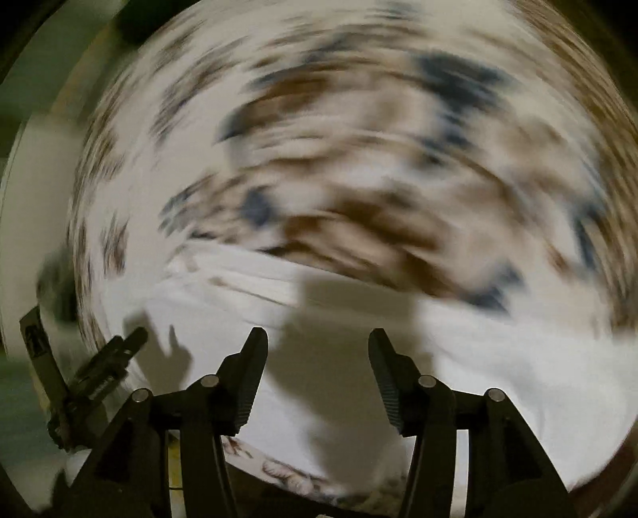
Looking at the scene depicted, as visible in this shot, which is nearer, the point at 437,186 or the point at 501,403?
the point at 501,403

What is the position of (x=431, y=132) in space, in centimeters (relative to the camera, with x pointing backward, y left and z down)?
(-14.7, -8.2, -10.1)

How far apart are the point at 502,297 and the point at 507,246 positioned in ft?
0.11

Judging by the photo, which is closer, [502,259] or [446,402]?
[446,402]

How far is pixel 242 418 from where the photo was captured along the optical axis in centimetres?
7.0

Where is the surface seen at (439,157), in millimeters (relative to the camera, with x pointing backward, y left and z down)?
(-147, -84, -79)

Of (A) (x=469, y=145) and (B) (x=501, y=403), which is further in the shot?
(A) (x=469, y=145)

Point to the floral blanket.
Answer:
[359,159]

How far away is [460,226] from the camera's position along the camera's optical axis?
0.14m

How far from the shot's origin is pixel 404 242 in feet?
0.52

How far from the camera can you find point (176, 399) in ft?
0.22

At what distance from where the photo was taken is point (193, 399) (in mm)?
64

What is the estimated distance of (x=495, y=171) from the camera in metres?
0.13

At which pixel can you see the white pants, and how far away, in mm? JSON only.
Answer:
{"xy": [498, 358], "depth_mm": 133}

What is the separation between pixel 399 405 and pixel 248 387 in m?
0.06

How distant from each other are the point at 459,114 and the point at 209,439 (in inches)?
8.99

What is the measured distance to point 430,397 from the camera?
6.5 cm

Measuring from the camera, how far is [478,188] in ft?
0.45

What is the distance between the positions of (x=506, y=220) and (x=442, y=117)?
89 millimetres
